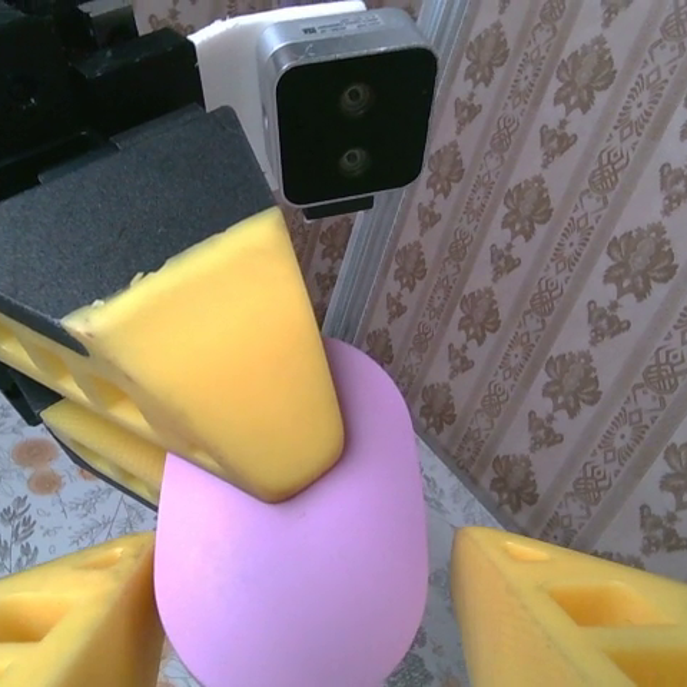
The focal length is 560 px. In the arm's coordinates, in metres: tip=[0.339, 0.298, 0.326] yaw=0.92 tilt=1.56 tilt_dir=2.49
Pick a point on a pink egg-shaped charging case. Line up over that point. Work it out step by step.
Pink egg-shaped charging case: pixel (296, 593)
Going straight down, the gripper lands at: (313, 556)
Error right in the picture ~ -0.005 m
Error up in the picture ~ -0.015 m
Picture right, in the arm's axes = (cos(yaw), sin(yaw)) = (cos(0.92), sin(0.92)) = (0.606, 0.796)
Picture up, in the arm's axes = (-sin(yaw), cos(yaw)) = (-0.796, 0.606)
Move = error right * picture right + error up * picture up = -0.005 * (0.606, 0.796) + (-0.015) * (-0.796, 0.606) = (0.009, -0.013) m
Goal = tip + move = (0.339, 0.298) + (0.009, -0.013) = (0.348, 0.285) m
Length of the move = sqrt(0.009**2 + (-0.013)**2) = 0.016 m
Lined up before the move (within 0.02 m)? 0.016 < 0.02, so yes
